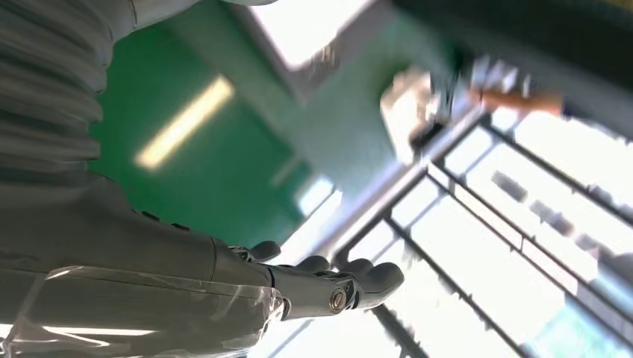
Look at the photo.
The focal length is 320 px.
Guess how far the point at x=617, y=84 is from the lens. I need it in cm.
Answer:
22.7 cm
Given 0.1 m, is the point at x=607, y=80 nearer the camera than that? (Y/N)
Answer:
N
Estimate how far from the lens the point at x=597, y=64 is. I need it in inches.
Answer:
9.2 in
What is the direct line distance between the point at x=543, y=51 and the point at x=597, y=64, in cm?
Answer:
3.6 cm
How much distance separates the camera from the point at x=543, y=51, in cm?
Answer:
25.2 cm
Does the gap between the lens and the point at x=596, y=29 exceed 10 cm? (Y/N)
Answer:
Y
